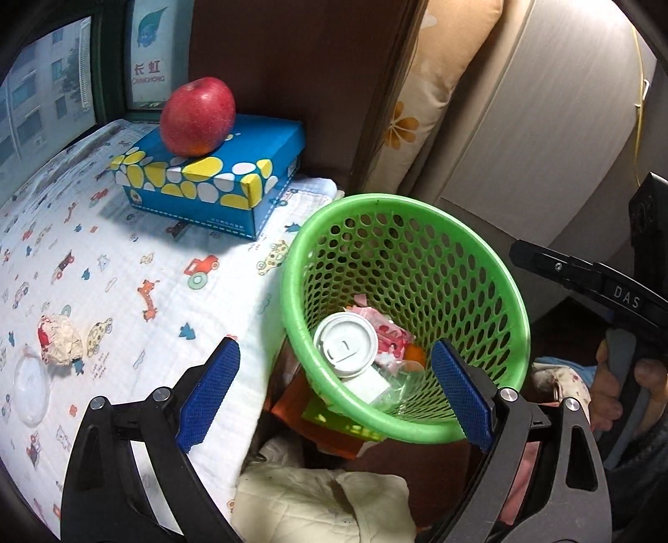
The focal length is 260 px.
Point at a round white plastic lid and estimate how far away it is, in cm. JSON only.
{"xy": [346, 340], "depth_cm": 34.3}
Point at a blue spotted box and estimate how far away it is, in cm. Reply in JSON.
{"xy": [230, 189], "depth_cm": 21.5}
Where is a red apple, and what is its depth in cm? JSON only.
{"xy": [198, 114], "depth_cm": 18.4}
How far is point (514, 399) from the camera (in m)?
0.06
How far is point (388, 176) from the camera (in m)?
0.67
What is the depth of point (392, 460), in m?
0.66
